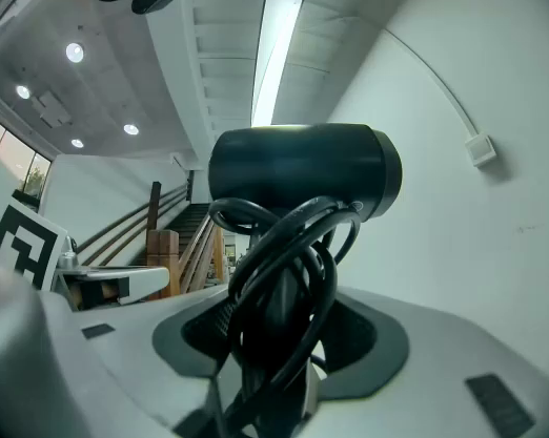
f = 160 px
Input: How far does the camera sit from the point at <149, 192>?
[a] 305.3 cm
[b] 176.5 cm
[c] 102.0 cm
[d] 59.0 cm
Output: a
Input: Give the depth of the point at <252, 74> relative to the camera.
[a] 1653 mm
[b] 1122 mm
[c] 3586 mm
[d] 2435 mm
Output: b
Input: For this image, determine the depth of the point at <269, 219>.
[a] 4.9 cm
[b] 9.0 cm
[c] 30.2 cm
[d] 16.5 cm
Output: b
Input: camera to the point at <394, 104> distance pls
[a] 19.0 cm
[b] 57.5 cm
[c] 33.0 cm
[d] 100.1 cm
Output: b
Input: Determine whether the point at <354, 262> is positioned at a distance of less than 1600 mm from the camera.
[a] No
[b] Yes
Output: b
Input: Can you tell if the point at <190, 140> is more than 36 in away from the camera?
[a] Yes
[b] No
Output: a
